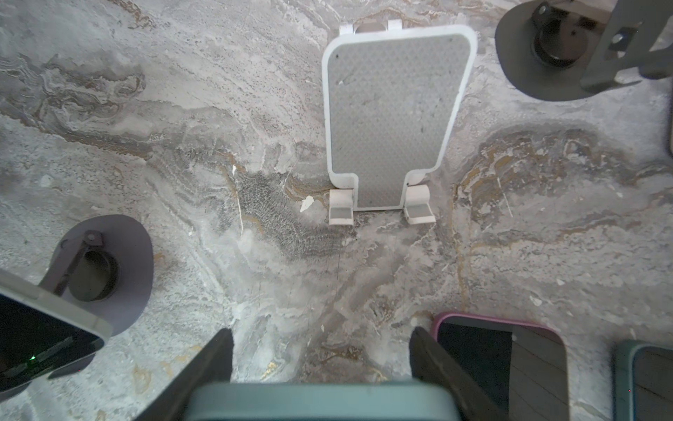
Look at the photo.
dist the empty white stand at x=393, y=117 to the point at x=381, y=266, in cm?
9.0 centimetres
Give me the range from the camera to the point at x=204, y=280. In cm, please.
16.7 centimetres
At what distance from the camera does the empty white stand at x=393, y=117 appear, in cm?
11.8 centimetres
Between the point at x=174, y=328 and the teal-cased phone at x=320, y=401, what's the distance, in cm?
15.0 centimetres
Determine whether the point at x=59, y=360 is positioned at a distance of less than 5 centimetres from the camera. Reply YES or NO.
NO
How far does the camera sit from the point at x=381, y=266, in cm?
15.9 centimetres
